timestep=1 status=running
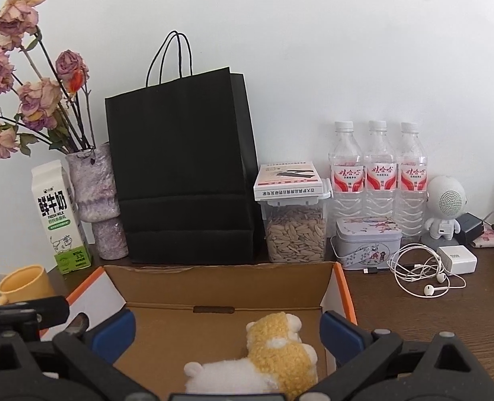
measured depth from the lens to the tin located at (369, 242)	43.4 centimetres
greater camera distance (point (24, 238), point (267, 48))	point (24, 238)
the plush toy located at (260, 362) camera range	22.2 centimetres
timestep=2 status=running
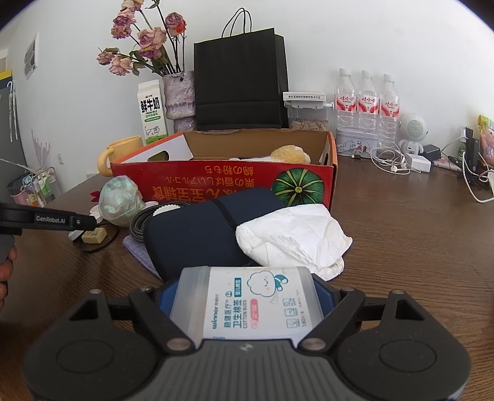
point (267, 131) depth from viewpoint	43.6 centimetres
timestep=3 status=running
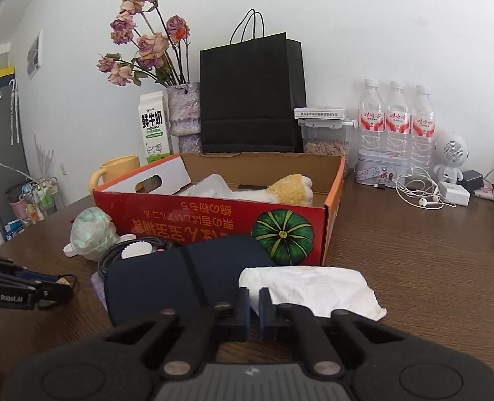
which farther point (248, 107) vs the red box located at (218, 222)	point (248, 107)
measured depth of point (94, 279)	23.4 centimetres
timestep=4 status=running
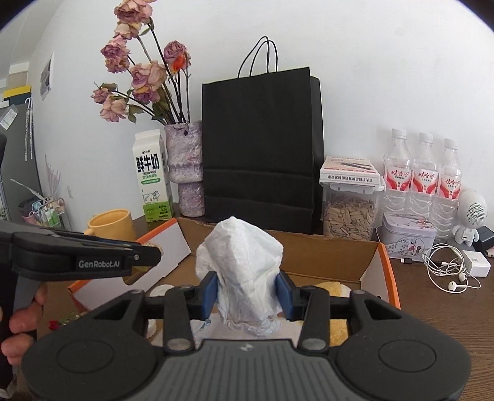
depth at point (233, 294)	12.3 centimetres
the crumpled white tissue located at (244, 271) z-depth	12.1 centimetres
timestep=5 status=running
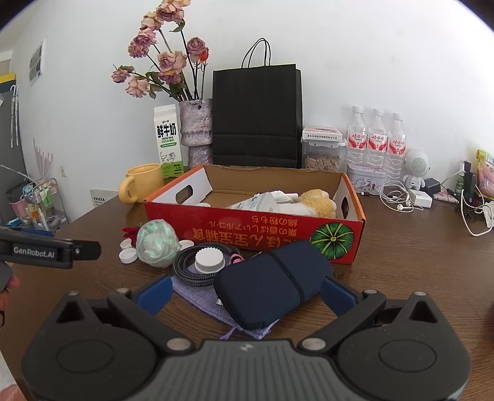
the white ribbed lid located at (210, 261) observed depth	28.9 centimetres
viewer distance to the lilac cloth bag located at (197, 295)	25.2 centimetres
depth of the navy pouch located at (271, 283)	22.0 centimetres
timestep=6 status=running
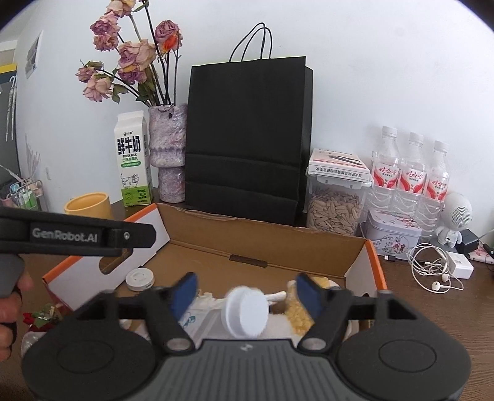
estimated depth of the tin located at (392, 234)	34.4 centimetres
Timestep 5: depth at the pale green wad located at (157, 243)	27.8 centimetres
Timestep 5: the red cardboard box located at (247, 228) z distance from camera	30.9 centimetres
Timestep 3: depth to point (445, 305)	16.4 centimetres
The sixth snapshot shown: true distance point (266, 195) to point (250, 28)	41.4 centimetres
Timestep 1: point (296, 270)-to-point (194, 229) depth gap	16.1 centimetres
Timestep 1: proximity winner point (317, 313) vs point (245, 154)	point (317, 313)
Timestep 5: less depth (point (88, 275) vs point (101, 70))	point (88, 275)
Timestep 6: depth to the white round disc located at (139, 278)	27.7 centimetres
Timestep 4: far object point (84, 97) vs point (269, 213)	point (84, 97)
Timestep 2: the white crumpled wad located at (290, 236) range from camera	18.9 centimetres
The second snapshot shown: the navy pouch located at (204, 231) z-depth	18.7 centimetres
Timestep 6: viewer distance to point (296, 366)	4.7 centimetres
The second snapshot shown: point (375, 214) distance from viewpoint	27.1 centimetres
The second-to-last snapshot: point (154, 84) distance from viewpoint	60.9 centimetres
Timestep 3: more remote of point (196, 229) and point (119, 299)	point (196, 229)
